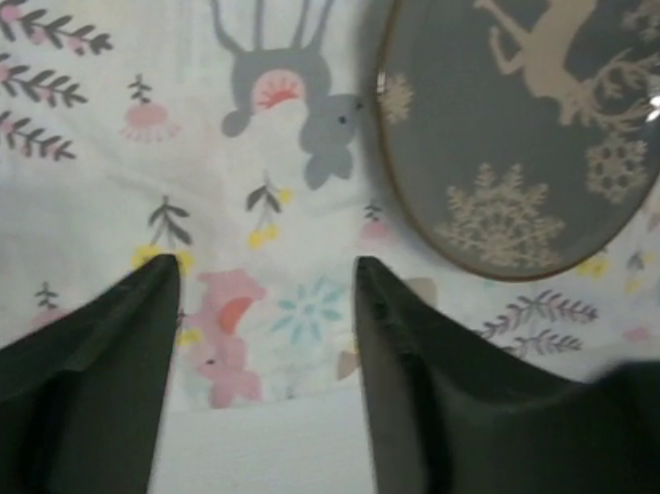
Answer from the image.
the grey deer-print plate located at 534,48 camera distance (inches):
13.4
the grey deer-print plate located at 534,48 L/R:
right
